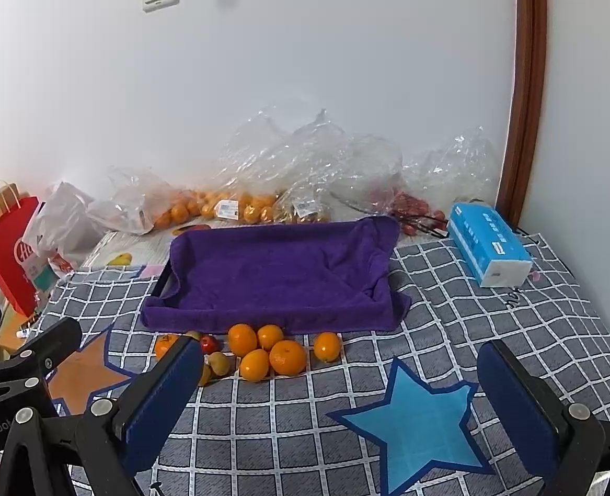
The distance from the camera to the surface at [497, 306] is 0.390 metres.
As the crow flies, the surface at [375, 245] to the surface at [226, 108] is 0.428 metres.
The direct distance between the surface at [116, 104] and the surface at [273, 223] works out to 0.485 metres.
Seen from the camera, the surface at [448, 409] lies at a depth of 0.282 metres.
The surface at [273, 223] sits 0.632 metres from the camera.
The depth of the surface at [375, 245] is 0.483 metres.
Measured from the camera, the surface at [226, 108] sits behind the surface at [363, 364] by 0.276 metres.
